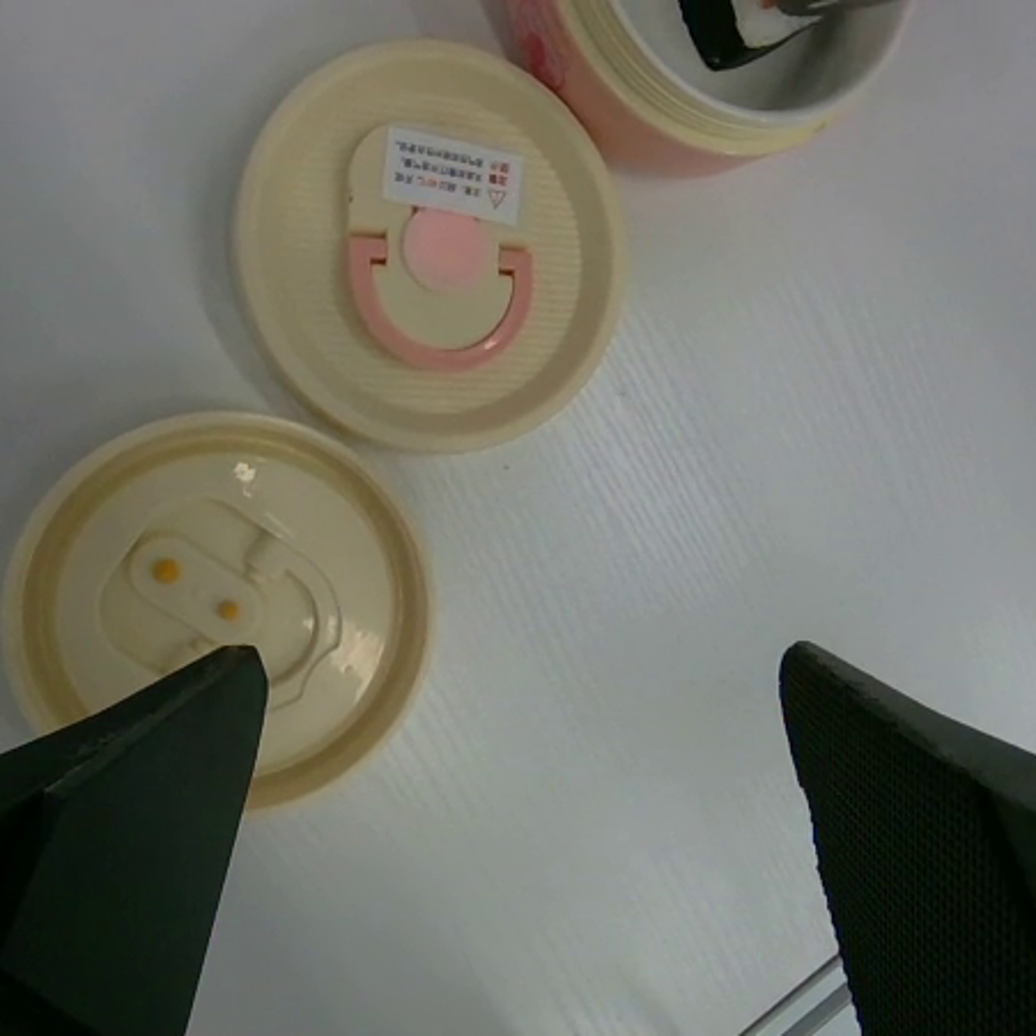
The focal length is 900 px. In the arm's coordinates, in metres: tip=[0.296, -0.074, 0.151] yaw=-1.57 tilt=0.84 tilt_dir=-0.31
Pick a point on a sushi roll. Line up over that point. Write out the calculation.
Sushi roll: at (733, 33)
Where the gripper would land: (382, 582)
Gap right in the image: about 0.104 m
Gap up in the image: about 0.163 m
Image right, in the arm's axes = (cos(yaw), sin(yaw)) = (cos(-1.57), sin(-1.57)) = (0.001, -1.000)
Image up, in the arm's axes = (-sin(yaw), cos(yaw)) = (1.000, 0.001)
Move = gap right * image right + gap up * image up = 0.104 * (0.001, -1.000) + 0.163 * (1.000, 0.001) = (0.163, -0.104) m
Goal = tip + move = (0.296, -0.074) + (0.163, -0.104) = (0.459, -0.178) m
Length of the move = sqrt(0.163^2 + (-0.104)^2) = 0.193 m
Lined up before moving (within 0.02 m)? 0.193 >= 0.02, so no
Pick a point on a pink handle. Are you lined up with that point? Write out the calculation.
Pink handle: at (366, 251)
Where the gripper would land: (382, 582)
Gap right in the image: about -0.005 m
Gap up in the image: about 0.094 m
Image right, in the arm's axes = (cos(yaw), sin(yaw)) = (cos(-1.57), sin(-1.57)) = (0.001, -1.000)
Image up, in the arm's axes = (-sin(yaw), cos(yaw)) = (1.000, 0.001)
Move = gap right * image right + gap up * image up = -0.005 * (0.001, -1.000) + 0.094 * (1.000, 0.001) = (0.094, 0.005) m
Goal = tip + move = (0.296, -0.074) + (0.094, 0.005) = (0.390, -0.069) m
Length of the move = sqrt(0.094^2 + 0.005^2) = 0.094 m
Lined up (within 0.02 m)? 0.094 >= 0.02, so no
